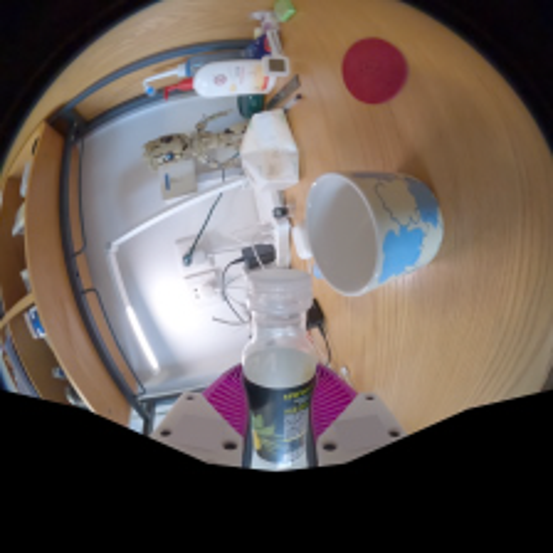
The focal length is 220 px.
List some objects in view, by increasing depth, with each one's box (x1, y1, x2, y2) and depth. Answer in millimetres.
1. white blue mug: [306, 173, 444, 296], 163 mm
2. white plastic container: [239, 109, 299, 190], 297 mm
3. green object: [237, 94, 264, 118], 345 mm
4. white power strip: [252, 188, 291, 269], 424 mm
5. black power adapter: [242, 244, 276, 269], 441 mm

